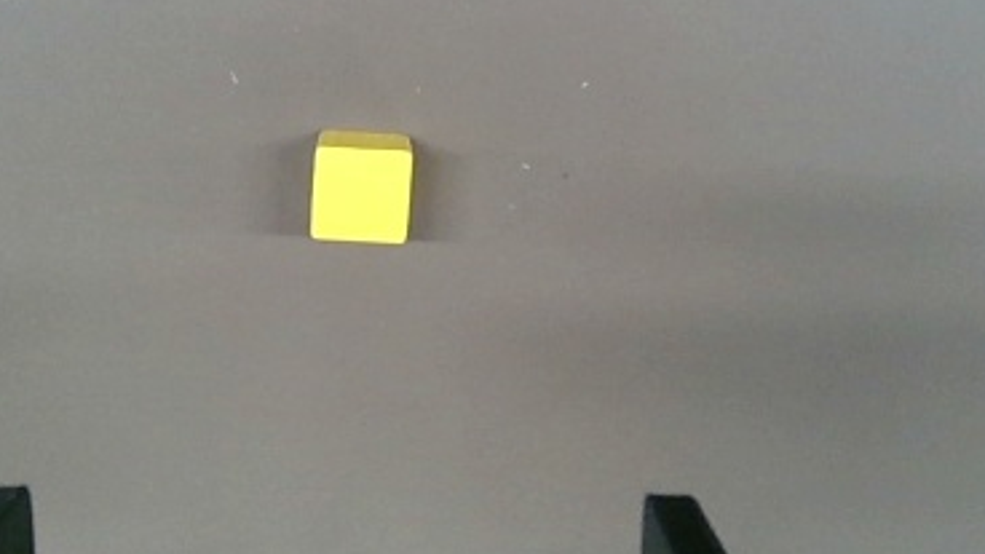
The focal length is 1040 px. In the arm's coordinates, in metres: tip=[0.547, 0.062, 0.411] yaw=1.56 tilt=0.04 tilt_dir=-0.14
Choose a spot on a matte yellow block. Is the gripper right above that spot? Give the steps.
Matte yellow block: at (362, 191)
Spot straight below the gripper: (392, 139)
Error right in the image: about -0.016 m
Error up in the image: about -0.023 m
Image right, in the arm's axes = (cos(yaw), sin(yaw)) = (cos(1.56), sin(1.56)) = (0.011, 1.000)
Image up, in the arm's axes = (-sin(yaw), cos(yaw)) = (-1.000, 0.011)
Move = error right * image right + error up * image up = -0.016 * (0.011, 1.000) + (-0.023) * (-1.000, 0.011) = (0.023, -0.016) m
New position = tip + move = (0.547, 0.062) + (0.023, -0.016) = (0.570, 0.046) m
Distance to move = sqrt(0.023^2 + (-0.016)^2) = 0.028 m
Lined up (within 0.02 m)? 0.028 >= 0.02, so no
